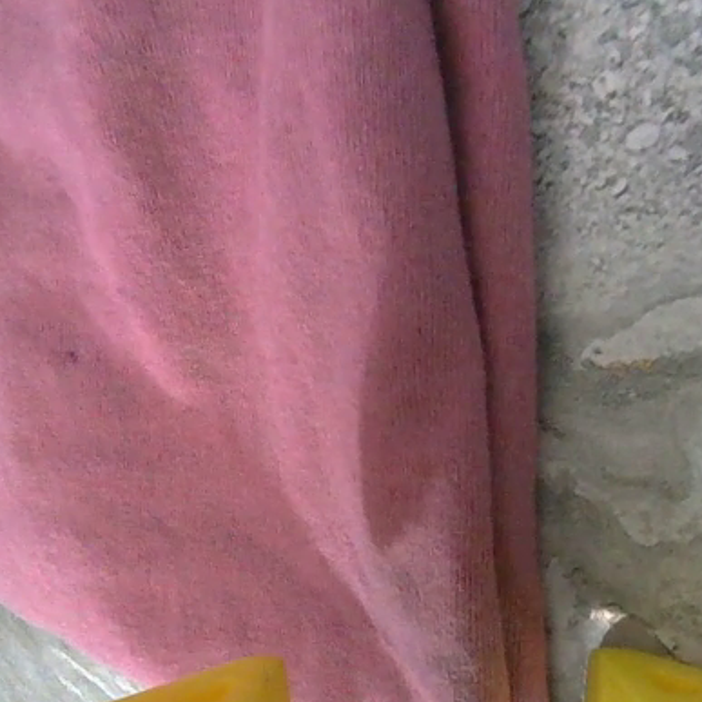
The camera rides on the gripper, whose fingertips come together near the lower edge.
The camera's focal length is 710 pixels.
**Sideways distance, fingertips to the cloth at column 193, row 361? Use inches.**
left: 1.5 inches

